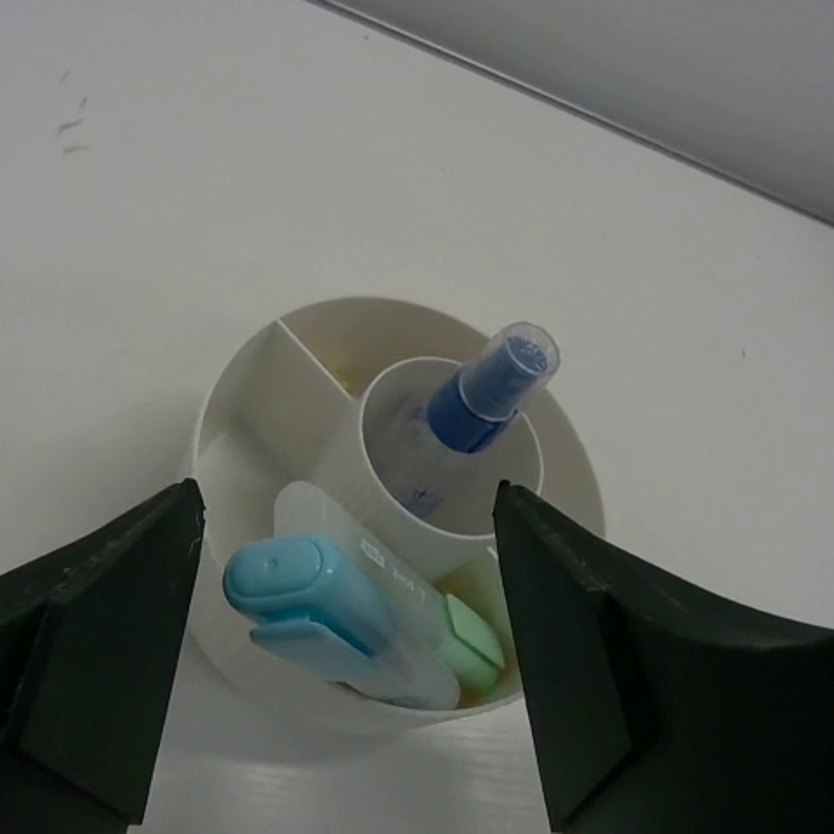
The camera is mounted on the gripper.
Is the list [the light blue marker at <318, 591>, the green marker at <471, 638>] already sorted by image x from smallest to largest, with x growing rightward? yes
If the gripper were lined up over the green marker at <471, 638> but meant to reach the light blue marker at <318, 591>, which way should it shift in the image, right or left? left
